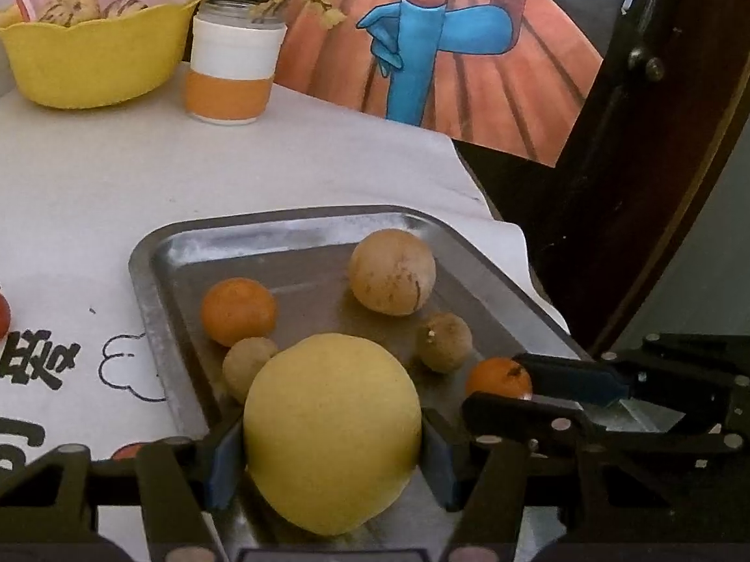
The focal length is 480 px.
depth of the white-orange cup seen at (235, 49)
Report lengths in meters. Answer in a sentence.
The white-orange cup seen at (235, 49) has a depth from the camera of 0.356 meters.

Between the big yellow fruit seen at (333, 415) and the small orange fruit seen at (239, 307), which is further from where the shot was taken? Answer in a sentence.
Depth comparison of the small orange fruit seen at (239, 307) and the big yellow fruit seen at (333, 415): the farther is the small orange fruit.

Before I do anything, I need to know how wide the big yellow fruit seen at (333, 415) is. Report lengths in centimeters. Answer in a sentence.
The real-world width of the big yellow fruit seen at (333, 415) is close to 5.4 centimeters.

